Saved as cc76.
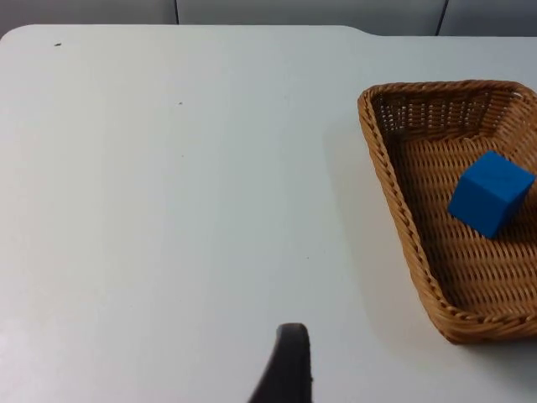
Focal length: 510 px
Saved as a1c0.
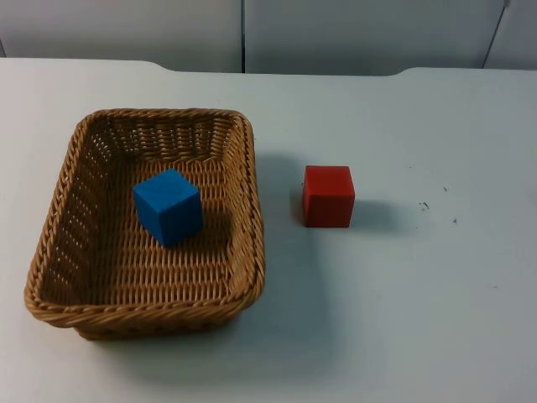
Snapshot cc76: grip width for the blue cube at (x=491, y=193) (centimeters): 6.2
